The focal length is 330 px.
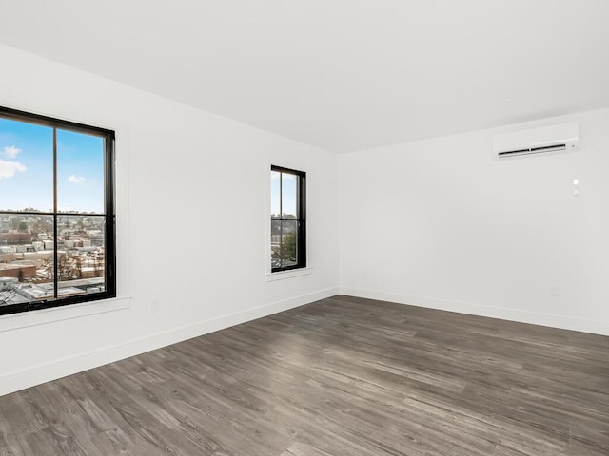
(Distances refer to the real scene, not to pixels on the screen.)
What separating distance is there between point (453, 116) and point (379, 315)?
281cm

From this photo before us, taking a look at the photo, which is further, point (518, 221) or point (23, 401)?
point (518, 221)

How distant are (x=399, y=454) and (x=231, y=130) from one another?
12.2ft

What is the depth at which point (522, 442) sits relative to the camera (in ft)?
6.22

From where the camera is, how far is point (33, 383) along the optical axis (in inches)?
101

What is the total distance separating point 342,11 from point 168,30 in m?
1.21

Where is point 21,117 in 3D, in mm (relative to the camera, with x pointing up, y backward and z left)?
(870, -2564, 2223)

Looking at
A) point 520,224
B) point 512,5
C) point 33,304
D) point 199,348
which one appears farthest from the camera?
point 520,224

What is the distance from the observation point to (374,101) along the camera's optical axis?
3.56m

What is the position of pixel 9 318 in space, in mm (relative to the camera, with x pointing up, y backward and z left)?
(-686, -2465, 2223)

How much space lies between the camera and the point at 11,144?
2.57 meters

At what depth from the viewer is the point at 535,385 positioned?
257 centimetres

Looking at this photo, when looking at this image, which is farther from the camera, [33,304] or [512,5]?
[33,304]

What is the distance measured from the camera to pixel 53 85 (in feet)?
8.92

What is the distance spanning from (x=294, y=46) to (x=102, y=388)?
3.02 m

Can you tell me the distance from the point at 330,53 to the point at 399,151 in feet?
10.2

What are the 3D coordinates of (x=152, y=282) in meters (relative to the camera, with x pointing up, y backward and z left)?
(-0.56, -3.34, 1.55)

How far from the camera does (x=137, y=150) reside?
127 inches

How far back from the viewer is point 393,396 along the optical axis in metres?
2.40

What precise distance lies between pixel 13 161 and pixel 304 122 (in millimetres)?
2968

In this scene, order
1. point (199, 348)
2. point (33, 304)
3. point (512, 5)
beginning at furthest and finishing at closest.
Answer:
1. point (199, 348)
2. point (33, 304)
3. point (512, 5)

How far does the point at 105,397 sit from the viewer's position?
2.39m

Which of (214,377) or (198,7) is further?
(214,377)
